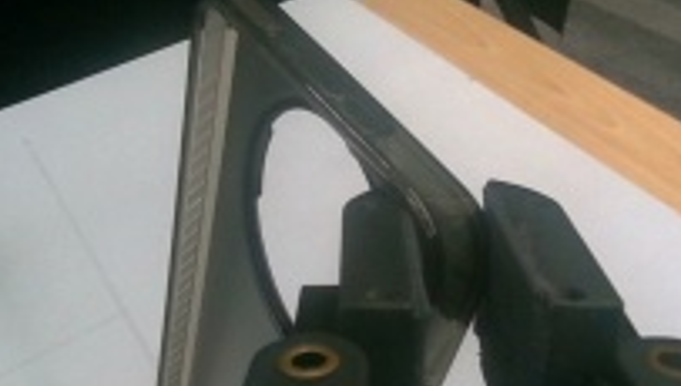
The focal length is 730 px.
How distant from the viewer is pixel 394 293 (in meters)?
0.079

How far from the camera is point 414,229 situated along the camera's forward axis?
0.094 metres

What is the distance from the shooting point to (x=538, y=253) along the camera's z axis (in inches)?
3.31

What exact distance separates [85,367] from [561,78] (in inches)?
16.03

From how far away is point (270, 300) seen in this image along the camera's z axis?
163 millimetres

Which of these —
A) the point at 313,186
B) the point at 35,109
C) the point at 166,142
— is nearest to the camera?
the point at 313,186

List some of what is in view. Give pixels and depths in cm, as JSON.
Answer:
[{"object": "case", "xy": [223, 196], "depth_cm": 16.3}]

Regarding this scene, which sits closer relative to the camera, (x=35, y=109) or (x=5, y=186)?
(x=5, y=186)

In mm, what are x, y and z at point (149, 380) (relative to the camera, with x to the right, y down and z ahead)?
(-98, 98, 381)

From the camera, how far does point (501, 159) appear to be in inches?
18.87

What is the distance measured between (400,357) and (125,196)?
17.24 inches

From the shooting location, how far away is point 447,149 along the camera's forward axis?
0.492 metres

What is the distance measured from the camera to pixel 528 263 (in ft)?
0.268

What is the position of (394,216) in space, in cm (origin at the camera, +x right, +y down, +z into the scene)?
(0.7, 0.3, 9.5)

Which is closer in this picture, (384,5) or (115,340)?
(115,340)

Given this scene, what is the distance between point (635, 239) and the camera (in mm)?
416

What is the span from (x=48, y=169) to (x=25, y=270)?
0.311 feet

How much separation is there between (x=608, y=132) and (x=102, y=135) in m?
0.369
